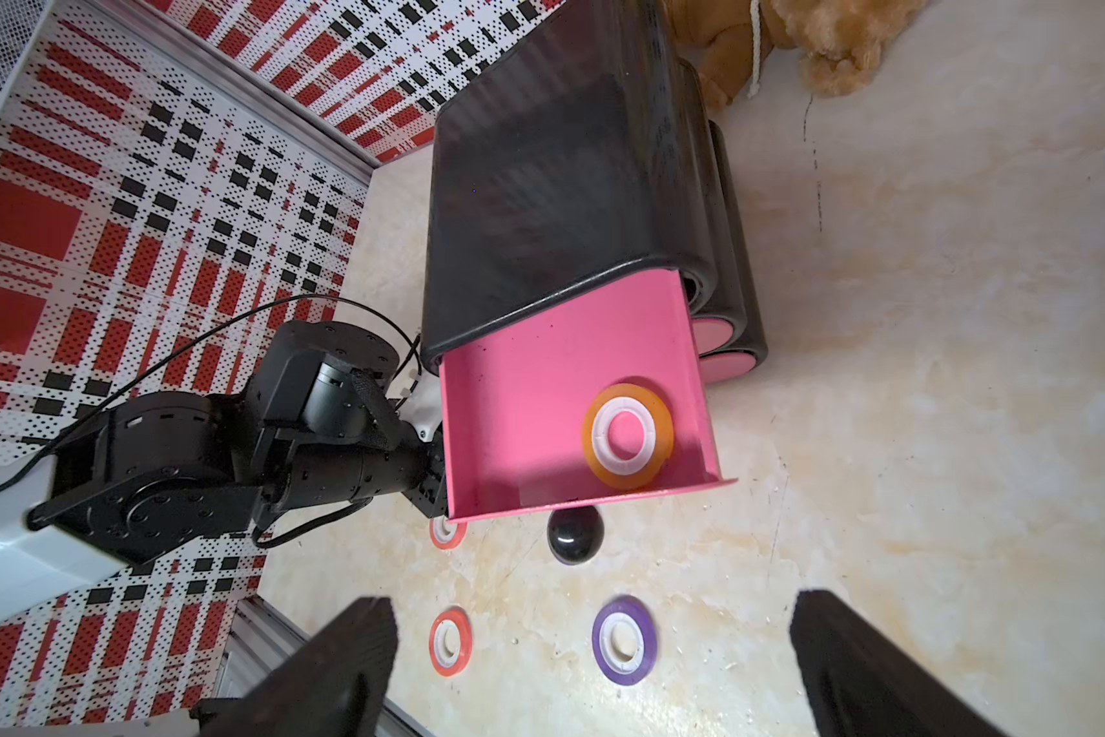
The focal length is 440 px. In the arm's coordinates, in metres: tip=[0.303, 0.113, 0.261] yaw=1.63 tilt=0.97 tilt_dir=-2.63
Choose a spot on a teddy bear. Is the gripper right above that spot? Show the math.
Teddy bear: pixel (839, 30)
Where the gripper would land: (789, 585)
Gap right in the picture ≈ 0.098 m
Gap up in the picture ≈ 0.360 m
Picture right, in the arm's axes = (cos(yaw), sin(yaw)) = (cos(1.63), sin(1.63)) = (-0.059, 0.998)
Picture up, in the arm's axes = (-sin(yaw), cos(yaw)) = (-0.998, -0.059)
Move = gap right × picture right + gap up × picture up = 0.098 × (-0.059, 0.998) + 0.360 × (-0.998, -0.059) = (-0.365, 0.077) m
New position = tip + move = (0.303, 0.113) + (-0.365, 0.077) = (-0.062, 0.190) m
Length of the move = √((-0.365)² + 0.077²) = 0.373 m
Lined up (within 0.02 m)? 0.373 ≥ 0.02, so no
